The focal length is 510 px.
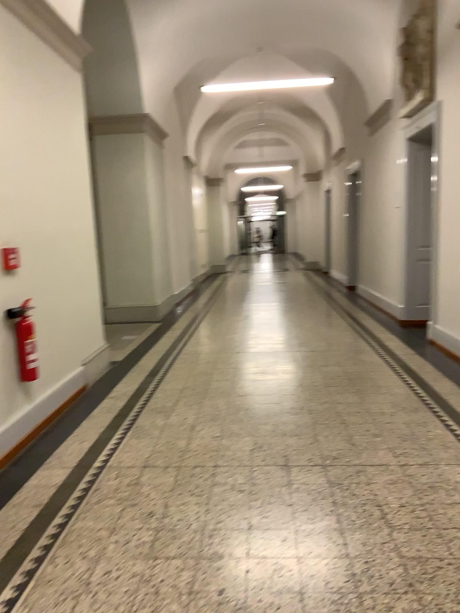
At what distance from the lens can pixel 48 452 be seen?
3057 mm

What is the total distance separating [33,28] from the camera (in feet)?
12.1

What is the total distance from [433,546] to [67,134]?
3.88 m

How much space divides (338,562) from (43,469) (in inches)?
67.2

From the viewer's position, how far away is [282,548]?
207 cm

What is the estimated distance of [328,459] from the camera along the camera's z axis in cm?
284

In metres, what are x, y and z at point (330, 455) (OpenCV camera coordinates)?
(0.58, 0.89, 2.90)

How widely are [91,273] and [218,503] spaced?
2.94 metres

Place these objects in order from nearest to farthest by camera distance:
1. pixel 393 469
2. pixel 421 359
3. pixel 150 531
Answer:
pixel 150 531 → pixel 393 469 → pixel 421 359

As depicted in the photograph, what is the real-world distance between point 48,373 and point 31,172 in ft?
4.67

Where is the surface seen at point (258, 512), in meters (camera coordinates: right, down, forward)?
(0.14, 0.98, 2.34)

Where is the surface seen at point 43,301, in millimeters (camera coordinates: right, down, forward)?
(-1325, 14, 3625)

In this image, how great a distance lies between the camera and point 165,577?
1.93 m

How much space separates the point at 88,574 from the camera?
1958 millimetres

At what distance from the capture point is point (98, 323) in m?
4.98

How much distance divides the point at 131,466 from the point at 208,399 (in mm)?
1139

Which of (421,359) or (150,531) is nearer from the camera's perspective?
(150,531)

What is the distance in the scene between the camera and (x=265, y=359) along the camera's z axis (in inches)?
195

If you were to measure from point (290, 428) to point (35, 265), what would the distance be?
205 cm

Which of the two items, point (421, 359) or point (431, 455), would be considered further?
point (421, 359)

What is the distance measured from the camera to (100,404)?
387 cm

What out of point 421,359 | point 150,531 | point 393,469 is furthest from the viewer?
point 421,359
